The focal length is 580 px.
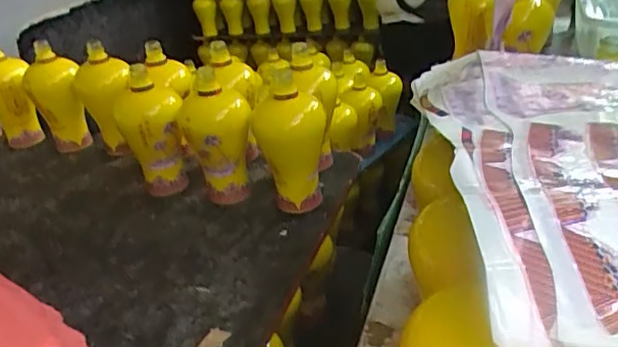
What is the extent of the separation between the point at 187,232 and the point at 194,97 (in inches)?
8.41

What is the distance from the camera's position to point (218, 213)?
903mm

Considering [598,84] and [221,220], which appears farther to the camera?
[221,220]

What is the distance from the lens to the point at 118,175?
1010 mm

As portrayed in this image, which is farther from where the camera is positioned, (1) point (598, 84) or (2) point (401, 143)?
(2) point (401, 143)

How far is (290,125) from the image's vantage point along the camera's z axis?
0.769m

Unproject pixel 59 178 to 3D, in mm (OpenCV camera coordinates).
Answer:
(-449, 8, 1045)

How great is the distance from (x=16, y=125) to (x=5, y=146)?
69 millimetres

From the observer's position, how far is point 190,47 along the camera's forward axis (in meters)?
2.204

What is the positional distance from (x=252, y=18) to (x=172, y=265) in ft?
4.702

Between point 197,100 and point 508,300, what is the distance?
2.316ft

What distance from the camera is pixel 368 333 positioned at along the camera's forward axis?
549 mm

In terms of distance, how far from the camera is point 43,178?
105.5 cm

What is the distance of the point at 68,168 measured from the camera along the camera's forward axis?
3.454 feet

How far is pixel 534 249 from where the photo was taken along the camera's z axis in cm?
31.1

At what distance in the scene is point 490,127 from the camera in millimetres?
451

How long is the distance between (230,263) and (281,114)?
215mm

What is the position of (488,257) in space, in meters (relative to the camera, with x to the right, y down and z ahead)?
(0.096, 0.045, 0.310)

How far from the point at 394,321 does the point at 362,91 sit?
2.680ft

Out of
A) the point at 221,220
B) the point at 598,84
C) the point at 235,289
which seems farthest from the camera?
the point at 221,220

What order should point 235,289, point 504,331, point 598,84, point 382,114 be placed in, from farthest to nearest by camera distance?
point 382,114 > point 235,289 > point 598,84 > point 504,331

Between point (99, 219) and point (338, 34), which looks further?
point (338, 34)

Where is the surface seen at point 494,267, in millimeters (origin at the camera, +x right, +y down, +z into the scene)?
(98, 50, 307)
